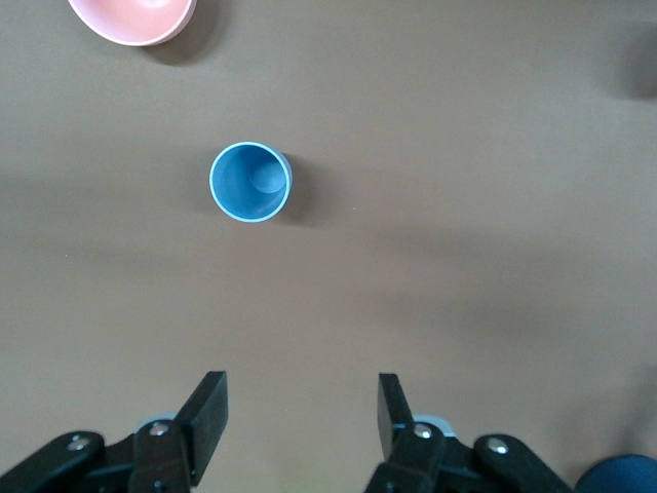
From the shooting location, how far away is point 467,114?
1.530 ft

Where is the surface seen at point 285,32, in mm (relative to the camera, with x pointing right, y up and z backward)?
(-51, 244, -447)

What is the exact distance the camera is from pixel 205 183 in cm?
49.6

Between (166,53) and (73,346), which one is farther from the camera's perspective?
(73,346)

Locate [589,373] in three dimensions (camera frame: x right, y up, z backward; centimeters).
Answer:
(36.6, -17.7, -55.6)

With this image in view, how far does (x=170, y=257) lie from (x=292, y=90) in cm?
26.4

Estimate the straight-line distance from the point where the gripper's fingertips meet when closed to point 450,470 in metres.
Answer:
0.074

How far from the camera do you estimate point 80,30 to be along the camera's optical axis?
17.76 inches

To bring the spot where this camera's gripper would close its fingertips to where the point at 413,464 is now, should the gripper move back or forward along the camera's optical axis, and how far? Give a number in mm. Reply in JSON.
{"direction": "back", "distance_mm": 69}

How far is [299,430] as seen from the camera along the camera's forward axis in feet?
1.947

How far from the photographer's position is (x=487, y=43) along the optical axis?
44.5cm

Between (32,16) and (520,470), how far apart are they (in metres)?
0.611

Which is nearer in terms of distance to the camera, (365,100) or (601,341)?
(365,100)

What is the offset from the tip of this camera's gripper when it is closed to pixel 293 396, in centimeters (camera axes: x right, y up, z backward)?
(-4.5, -15.7, -41.4)

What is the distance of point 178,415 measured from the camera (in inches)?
4.86

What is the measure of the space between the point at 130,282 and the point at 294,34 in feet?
1.245

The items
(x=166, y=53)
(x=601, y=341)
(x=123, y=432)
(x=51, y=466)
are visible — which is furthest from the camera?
(x=123, y=432)

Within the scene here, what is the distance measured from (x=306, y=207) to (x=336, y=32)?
8.04 inches

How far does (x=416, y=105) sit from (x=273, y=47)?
177 mm

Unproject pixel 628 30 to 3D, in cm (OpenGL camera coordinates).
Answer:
(33.1, 24.2, -43.9)

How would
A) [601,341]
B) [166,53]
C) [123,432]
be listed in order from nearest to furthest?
1. [166,53]
2. [601,341]
3. [123,432]

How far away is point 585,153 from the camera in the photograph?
475mm

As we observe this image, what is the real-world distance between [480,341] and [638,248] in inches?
9.10

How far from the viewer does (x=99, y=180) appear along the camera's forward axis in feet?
1.634

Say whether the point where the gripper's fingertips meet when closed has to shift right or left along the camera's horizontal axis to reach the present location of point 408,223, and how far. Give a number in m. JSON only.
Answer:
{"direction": "right", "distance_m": 0.108}

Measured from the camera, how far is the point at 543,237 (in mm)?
505
